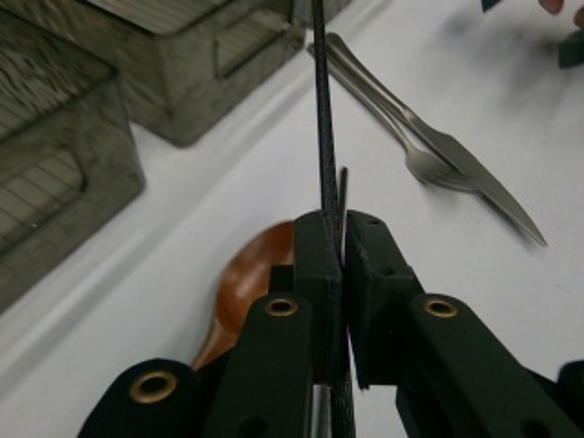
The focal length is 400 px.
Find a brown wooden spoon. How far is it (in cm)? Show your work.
Location: (250, 269)
Edge pixels: (205, 339), (288, 222)
Apparent span = √((288 - 205)² + (339 - 222)²) = 143 px
Actual span ≈ 7.0 cm
Distance from the camera = focal length × actual span / apparent span = 400 × 7.0 / 143 = 19.6 cm
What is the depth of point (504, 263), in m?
0.228
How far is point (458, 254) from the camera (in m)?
0.229
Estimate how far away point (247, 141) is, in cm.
26.0
